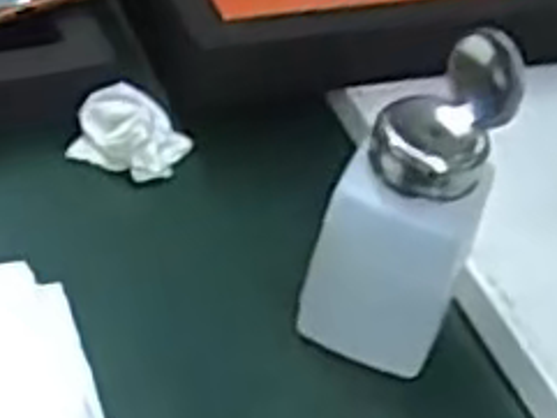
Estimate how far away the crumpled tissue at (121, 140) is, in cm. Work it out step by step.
Opposite edges: (77, 113), (189, 155)
True size ≈ 5.3 cm
Size in the image = √((189 − 77)² + (155 − 113)²) = 120 px
Focal length ≈ 1340 px
Depth = focal length × true size ÷ size in the image = 1340 × 5.3 ÷ 120 = 59.2 cm
